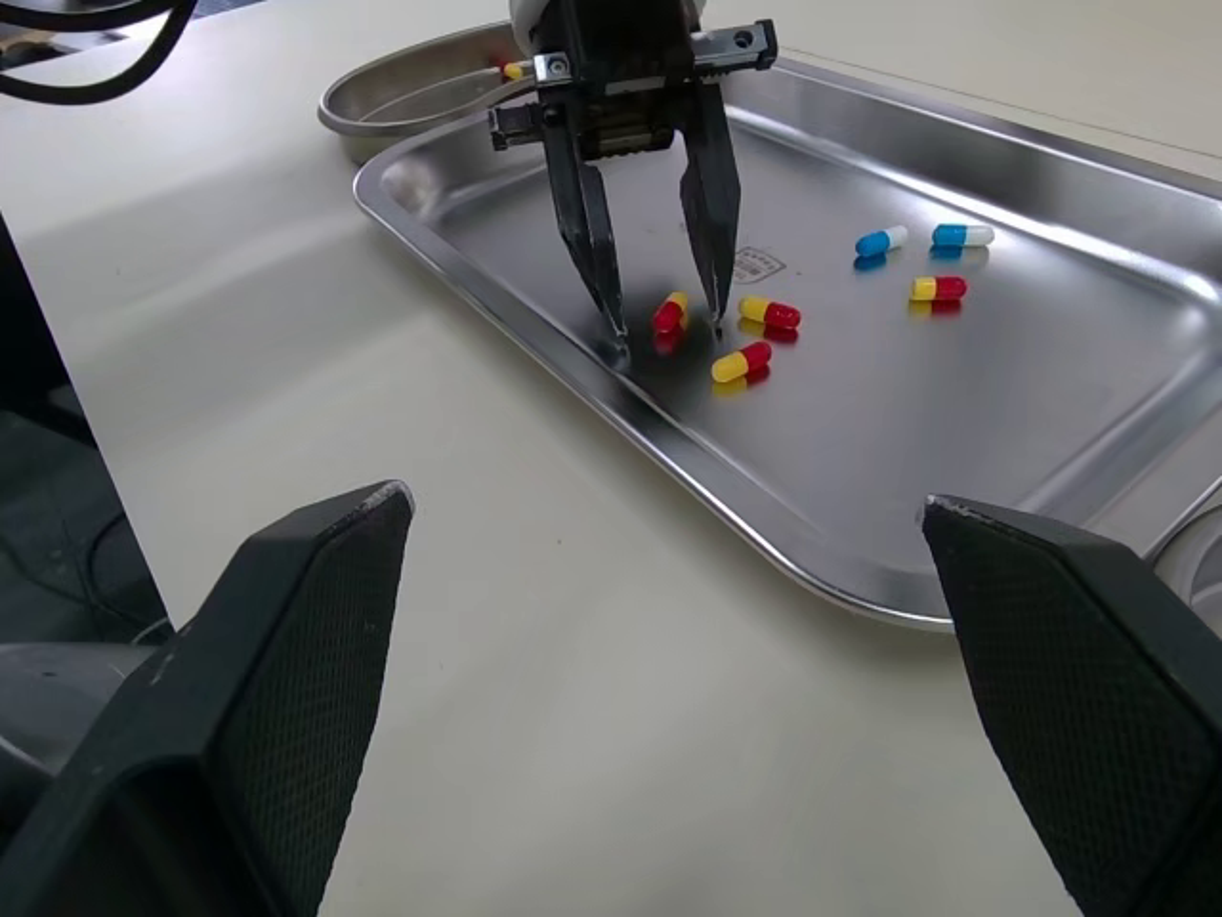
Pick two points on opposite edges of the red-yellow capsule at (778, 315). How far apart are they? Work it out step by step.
True size ≈ 2.1 cm
Edges: (739, 304), (800, 322)
Size in pixels = √((800 - 739)² + (322 - 304)²) = 64 px
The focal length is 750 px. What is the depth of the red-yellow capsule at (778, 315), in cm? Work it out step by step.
Distance = focal length · true size / size in pixels = 750 · 2.1 / 64 = 24.6 cm
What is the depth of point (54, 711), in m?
0.303
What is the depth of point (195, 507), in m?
0.219
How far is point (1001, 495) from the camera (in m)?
0.184
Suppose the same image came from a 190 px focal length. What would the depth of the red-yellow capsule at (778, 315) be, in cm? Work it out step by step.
Distance = focal length · true size / size in pixels = 190 · 2.1 / 64 = 6.2 cm
